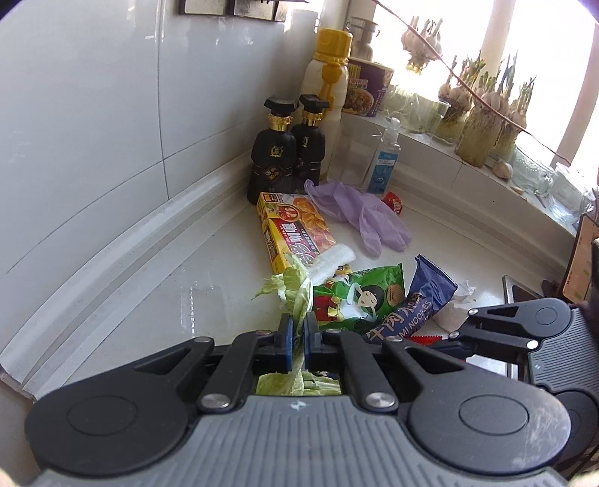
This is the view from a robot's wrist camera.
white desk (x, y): 157,300
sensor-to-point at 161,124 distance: 21.9 cm
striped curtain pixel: Striped curtain not found
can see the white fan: No
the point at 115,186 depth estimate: 20.2 cm
